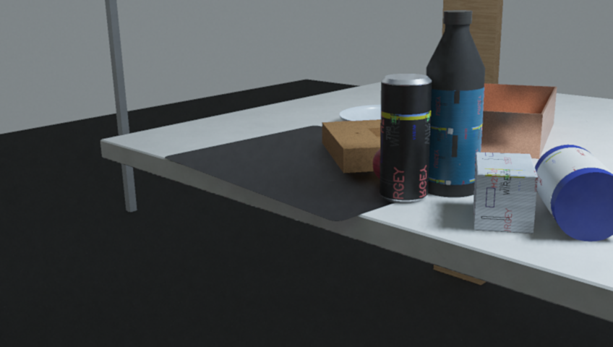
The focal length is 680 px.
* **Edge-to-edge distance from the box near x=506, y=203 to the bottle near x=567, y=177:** 0.5 cm
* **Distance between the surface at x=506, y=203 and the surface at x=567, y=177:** 5.9 cm
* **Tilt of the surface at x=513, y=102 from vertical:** 0°
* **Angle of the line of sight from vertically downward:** 73°
